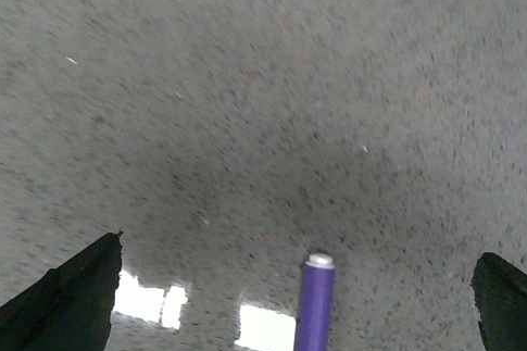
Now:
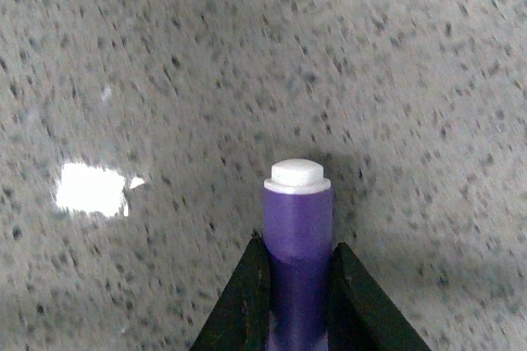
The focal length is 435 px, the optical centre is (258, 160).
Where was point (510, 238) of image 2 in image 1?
[411, 345]
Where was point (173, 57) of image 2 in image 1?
[251, 255]
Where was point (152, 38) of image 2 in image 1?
[243, 247]
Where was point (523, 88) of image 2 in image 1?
[412, 269]
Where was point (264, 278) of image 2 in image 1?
on the gripper
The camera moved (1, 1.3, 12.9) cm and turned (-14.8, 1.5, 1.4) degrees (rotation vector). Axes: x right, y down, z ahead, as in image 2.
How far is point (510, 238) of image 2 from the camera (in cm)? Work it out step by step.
Match in image 1: (411, 345)
Lens distortion: small
Corrected for the turn = (411, 345) rotated by (14.8, -1.5, -1.4) degrees = (391, 219)
Disparity in x = 391 - 510 = -119 px
Pixels from centre = 391 - 258 = 133 px
Depth = (focal length * move right - pixels from centre * move ahead) / disparity = (435 * 1 - 133 * 12.9) / (-119) = (435 - 1715.7) / (-119) = -1280.7 / (-119) = 10.8 cm
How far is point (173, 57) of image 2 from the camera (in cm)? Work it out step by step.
Match in image 1: (251, 255)
Lens distortion: small
Corrected for the turn = (251, 255) rotated by (14.8, -1.5, -1.4) degrees = (241, 141)
Disparity in y = 141 - 57 = 84 px
Pixels from centre = 141 - 160 = -19 px
Depth = (focal length * move down - pixels from centre * move ahead) / disparity = (435 * 1.3 - (-19) * 12.9) / 84 = (565.5 - (-245.1)) / 84 = 810.6 / 84 = 9.7 cm
